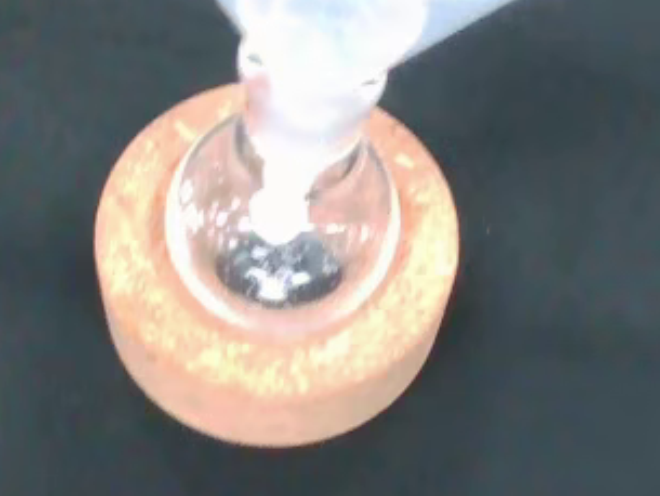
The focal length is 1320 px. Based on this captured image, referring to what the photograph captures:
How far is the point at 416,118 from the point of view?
341 millimetres

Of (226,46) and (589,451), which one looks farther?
(226,46)

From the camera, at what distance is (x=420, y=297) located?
0.936 feet

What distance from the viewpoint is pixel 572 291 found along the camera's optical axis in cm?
32.2

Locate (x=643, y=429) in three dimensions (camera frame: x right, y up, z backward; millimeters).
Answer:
(74, -43, -307)

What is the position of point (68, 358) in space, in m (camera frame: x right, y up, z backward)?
(-0.058, -0.025, -0.305)

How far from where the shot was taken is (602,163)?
0.34m

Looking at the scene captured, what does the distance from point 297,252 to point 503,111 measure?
93 millimetres

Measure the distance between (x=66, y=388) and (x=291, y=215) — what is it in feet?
0.23

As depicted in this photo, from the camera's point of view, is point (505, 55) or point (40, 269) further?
point (505, 55)

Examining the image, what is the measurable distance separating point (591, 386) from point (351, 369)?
66 mm

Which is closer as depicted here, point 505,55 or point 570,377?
point 570,377

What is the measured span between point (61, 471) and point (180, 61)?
0.359ft

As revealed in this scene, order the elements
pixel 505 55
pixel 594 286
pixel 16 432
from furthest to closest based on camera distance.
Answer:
1. pixel 505 55
2. pixel 594 286
3. pixel 16 432

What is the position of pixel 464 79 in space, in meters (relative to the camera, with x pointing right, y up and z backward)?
(0.035, 0.045, -0.348)

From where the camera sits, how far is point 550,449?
0.30 metres

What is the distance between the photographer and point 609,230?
0.33 metres

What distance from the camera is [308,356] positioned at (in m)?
0.28

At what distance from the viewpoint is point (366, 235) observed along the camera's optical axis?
0.925 feet

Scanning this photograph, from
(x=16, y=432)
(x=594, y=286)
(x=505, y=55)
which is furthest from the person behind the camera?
(x=505, y=55)

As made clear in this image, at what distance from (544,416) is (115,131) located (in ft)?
0.41

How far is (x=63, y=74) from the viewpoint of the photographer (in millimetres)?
339

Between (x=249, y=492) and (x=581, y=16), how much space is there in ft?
0.53
